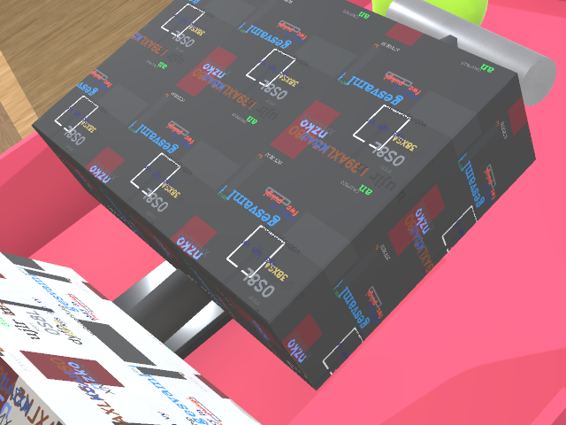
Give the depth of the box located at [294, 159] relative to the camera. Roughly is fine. 41 cm from the camera.
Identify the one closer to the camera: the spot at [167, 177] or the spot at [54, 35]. It looks like the spot at [167, 177] is nearer.
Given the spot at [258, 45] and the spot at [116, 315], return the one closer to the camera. Going with the spot at [116, 315].
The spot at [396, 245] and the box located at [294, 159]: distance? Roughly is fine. ~6 cm
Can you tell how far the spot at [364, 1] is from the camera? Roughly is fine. Its depth is about 74 cm.
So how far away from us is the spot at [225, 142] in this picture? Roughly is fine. It's roughly 43 cm from the lens.
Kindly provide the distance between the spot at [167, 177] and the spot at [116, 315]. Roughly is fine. About 8 cm, straight-line.
